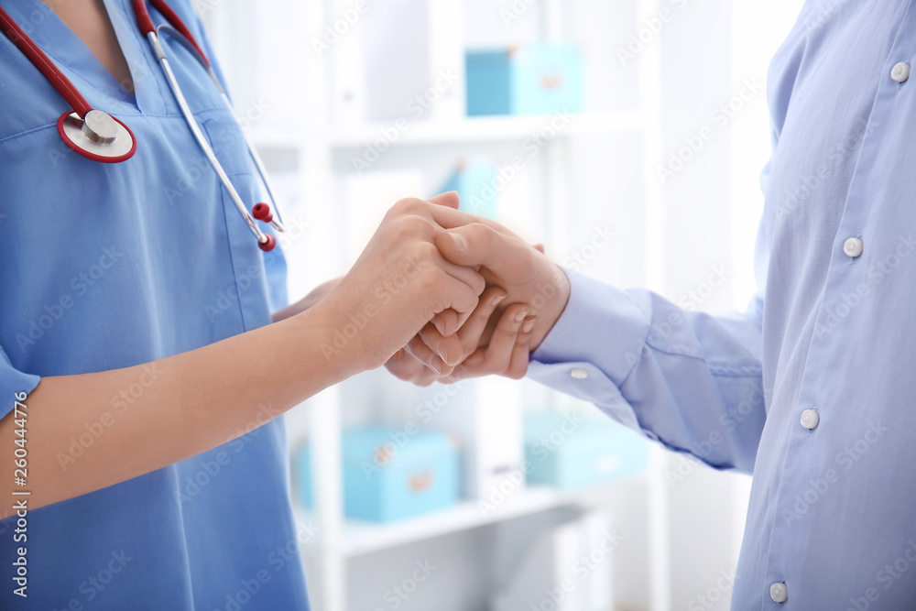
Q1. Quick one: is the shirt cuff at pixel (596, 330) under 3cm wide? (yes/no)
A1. no

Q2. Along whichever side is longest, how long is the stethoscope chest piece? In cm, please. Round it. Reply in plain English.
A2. Probably 5cm.

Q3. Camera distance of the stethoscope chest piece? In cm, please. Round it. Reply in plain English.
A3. Looks like 72cm.

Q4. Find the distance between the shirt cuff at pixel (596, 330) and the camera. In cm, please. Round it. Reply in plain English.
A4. The depth is 92cm.

